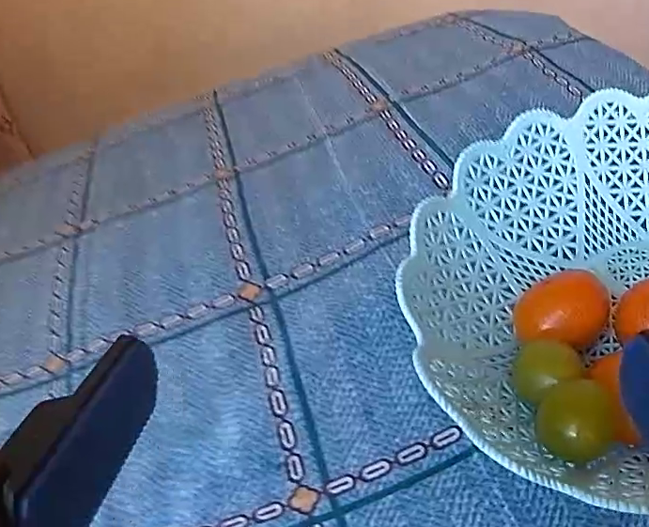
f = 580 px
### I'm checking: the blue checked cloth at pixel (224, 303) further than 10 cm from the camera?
yes

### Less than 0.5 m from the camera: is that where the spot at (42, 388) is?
yes

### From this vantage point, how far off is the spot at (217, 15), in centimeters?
Close to 101.1 cm.

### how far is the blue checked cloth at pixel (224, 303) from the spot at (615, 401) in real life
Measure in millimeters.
Best guess: 210 mm.

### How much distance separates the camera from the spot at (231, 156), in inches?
Roughly 16.9 in.

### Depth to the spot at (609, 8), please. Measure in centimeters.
About 114.1 cm.

